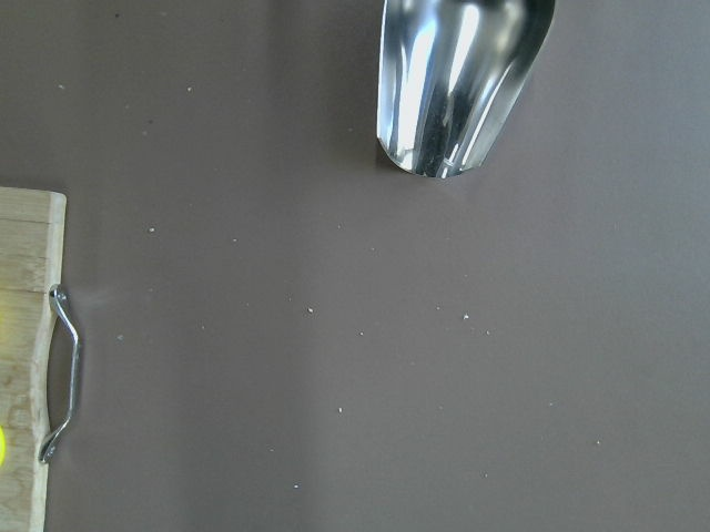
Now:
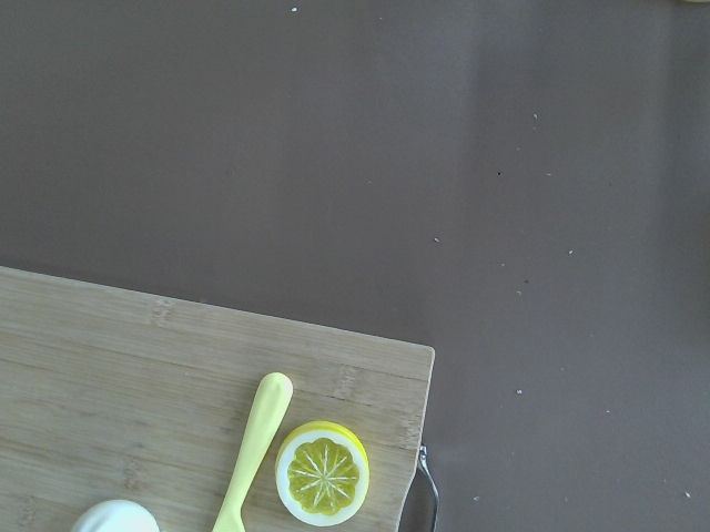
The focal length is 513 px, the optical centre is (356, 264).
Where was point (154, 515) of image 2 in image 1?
out of view
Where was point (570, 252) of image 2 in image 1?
[190, 88]
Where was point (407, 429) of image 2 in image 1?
[33, 272]
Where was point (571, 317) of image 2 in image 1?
[195, 153]
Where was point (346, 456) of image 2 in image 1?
out of view
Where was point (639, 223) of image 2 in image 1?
[252, 56]
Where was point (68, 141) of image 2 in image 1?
out of view
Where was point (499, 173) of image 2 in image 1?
[118, 14]
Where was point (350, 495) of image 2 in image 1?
out of view
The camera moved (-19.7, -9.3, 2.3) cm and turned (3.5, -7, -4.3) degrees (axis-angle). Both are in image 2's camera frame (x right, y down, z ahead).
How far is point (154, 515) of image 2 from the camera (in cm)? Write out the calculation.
In image 1: out of view, so can't triangulate
Estimated depth ~ 35.3 cm
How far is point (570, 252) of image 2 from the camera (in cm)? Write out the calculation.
In image 1: (190, 88)
Lens distortion: small
Without the rotation = (190, 88) rotated by (-3.5, 7, 4.3) degrees = (271, 118)
Parallax in x = 271 - 570 = -299 px
Pixels from centre = 271 - 356 = -85 px
Depth = (focal length * move right - pixels from centre * move ahead) / parallax = (513 * (-19.7) - (-85) * 2.3) / (-299) = (-10106.1 - (-195.5)) / (-299) = -9910.6 / (-299) = 33.1 cm
